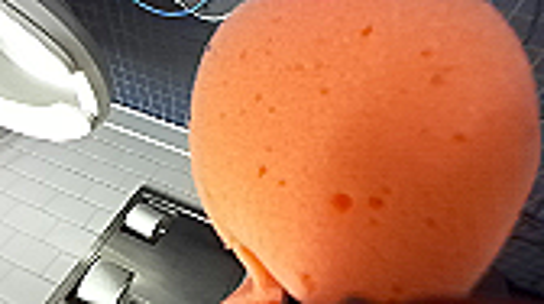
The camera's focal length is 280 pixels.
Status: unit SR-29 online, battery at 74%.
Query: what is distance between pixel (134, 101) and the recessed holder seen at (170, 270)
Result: approximately 735 mm
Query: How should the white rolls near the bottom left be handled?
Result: Gently, with clean, dry grippers.
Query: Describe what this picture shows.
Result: A large, rounded orange object with dark spots fills much of the view, in front of a tiled room with white fittings and a dark panel.
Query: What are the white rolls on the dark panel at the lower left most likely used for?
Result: They look like toilet paper, which is used for wiping and cleaning.
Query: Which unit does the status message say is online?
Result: SR-29
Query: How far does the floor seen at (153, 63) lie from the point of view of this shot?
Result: approximately 1004 mm
